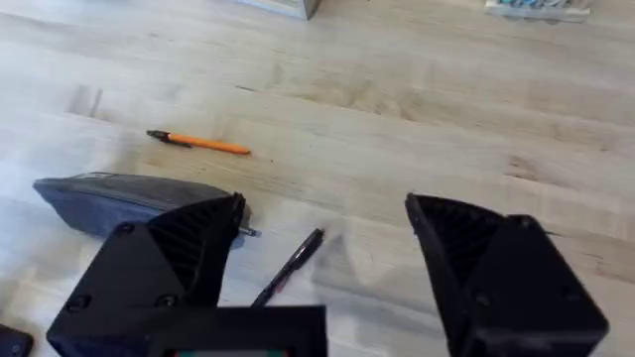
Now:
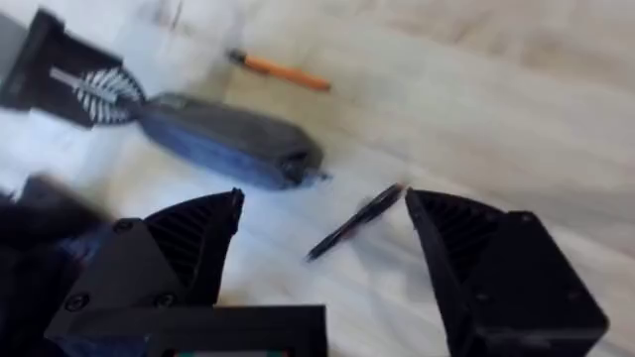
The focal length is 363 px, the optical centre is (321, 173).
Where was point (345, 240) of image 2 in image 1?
[279, 291]
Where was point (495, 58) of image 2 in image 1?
[382, 115]
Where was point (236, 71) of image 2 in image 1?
[157, 150]
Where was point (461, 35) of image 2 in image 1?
[353, 100]
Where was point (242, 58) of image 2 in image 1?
[164, 136]
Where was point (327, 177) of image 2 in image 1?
[256, 232]
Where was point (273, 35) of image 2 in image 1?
[192, 114]
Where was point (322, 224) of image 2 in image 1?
[257, 279]
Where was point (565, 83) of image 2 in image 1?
[436, 129]
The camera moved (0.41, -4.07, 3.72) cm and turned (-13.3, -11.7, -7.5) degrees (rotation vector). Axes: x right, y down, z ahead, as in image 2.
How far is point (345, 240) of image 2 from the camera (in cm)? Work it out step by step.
Same point in image 1: (279, 291)
Lens distortion: small
With the camera's turn undone = (279, 291) rotated by (13.3, 11.7, 7.5) degrees = (345, 201)
Disparity in y = 201 - 240 = -39 px
Pixels from centre = 201 - 173 = 28 px
Depth = (focal length * move down - pixels from centre * move ahead) / disparity = (363 * (-4.07) - 28 * 3.72) / (-39) = (-1477.41 - 104.16) / (-39) = -1581.57 / (-39) = 40.6 cm
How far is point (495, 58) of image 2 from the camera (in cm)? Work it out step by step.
Same point in image 1: (382, 115)
Lens distortion: small
With the camera's turn undone = (382, 115) rotated by (13.3, 11.7, 7.5) degrees = (484, 32)
Disparity in y = 32 - 58 = -26 px
Pixels from centre = 32 - 173 = -141 px
Depth = (focal length * move down - pixels from centre * move ahead) / disparity = (363 * (-4.07) - (-141) * 3.72) / (-26) = (-1477.41 - (-524.52)) / (-26) = -952.89 / (-26) = 36.6 cm
